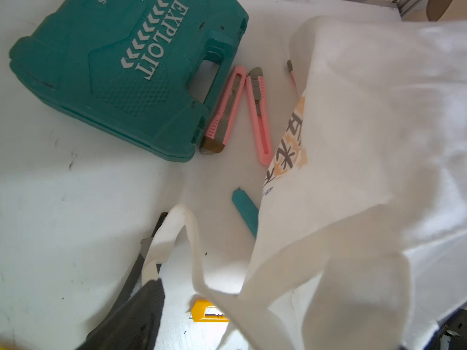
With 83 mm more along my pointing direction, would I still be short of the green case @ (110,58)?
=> yes
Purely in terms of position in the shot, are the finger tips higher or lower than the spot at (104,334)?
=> In the shot, the finger tips appear higher than the spot at (104,334).
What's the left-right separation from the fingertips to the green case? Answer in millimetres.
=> 148 mm left, roughly.
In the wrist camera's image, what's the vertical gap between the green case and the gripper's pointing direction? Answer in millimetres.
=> 99 mm up in the wrist view.
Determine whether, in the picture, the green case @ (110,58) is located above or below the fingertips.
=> In the picture, the green case @ (110,58) is above the fingertips.
